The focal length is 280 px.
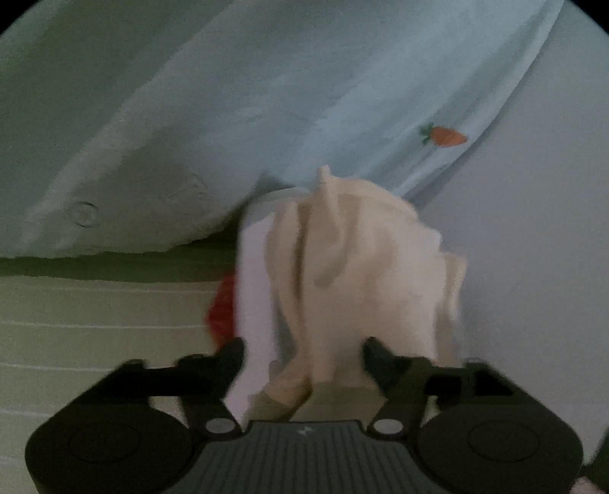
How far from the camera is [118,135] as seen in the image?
0.133m

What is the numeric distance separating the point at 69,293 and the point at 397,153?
1.145 ft

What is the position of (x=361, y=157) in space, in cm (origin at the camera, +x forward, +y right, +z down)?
(23.6, 5.0, -10.6)

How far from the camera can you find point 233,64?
130 mm

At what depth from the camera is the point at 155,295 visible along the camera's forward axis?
0.857 feet

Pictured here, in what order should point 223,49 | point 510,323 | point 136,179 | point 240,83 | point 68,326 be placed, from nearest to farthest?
point 223,49, point 240,83, point 136,179, point 68,326, point 510,323

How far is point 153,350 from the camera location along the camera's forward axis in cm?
22.5

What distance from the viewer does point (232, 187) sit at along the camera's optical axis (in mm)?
225

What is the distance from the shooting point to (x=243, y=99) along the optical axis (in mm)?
154

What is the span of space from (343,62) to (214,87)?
0.088m

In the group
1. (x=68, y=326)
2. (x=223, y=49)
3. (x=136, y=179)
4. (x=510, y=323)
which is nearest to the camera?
(x=223, y=49)

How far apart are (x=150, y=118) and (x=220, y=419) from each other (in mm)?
170

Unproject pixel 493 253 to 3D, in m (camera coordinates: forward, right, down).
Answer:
(0.257, 0.202, -0.023)

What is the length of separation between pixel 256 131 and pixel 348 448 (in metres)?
0.193

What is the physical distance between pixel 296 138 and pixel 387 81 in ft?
0.281

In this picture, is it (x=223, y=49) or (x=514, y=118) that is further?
(x=514, y=118)

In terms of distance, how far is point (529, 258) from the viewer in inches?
8.76

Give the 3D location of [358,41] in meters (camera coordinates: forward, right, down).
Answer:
(0.139, 0.036, -0.157)

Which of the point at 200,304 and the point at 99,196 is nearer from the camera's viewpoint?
the point at 99,196

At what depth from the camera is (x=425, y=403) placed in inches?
2.66

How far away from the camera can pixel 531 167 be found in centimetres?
21.0

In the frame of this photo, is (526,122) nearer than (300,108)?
No

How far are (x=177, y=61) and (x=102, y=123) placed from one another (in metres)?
0.059
